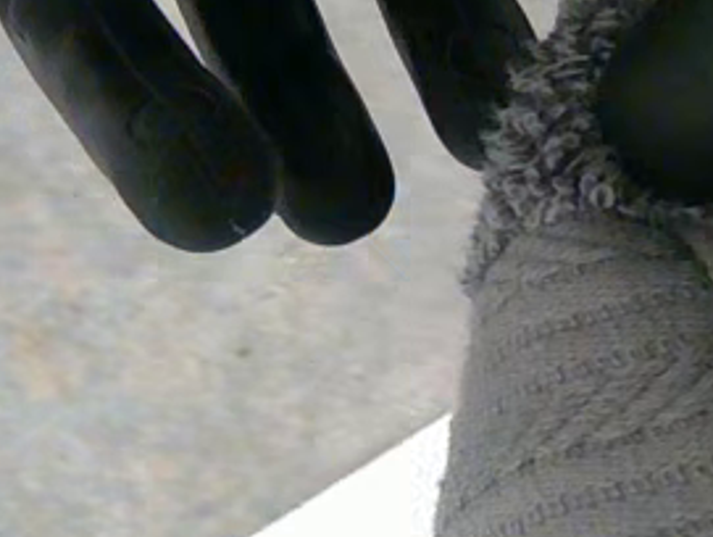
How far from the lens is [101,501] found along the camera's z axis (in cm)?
63.0

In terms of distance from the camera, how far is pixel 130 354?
24.75 inches

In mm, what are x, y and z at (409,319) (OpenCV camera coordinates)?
(34, 32, 657)

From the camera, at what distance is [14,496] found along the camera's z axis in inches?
24.47

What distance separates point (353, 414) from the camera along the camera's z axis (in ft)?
2.144

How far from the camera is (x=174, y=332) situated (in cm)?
63.2

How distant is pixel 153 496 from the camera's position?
25.00 inches

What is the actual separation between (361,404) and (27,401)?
193 mm

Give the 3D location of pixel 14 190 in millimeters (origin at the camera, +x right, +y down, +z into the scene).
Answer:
(-191, -44, 613)

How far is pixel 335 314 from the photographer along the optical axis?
648 mm

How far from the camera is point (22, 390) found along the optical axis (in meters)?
0.619

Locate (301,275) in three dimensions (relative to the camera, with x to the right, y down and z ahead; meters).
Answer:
(-0.032, 0.004, 0.644)

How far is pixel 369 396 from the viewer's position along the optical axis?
65.5 centimetres
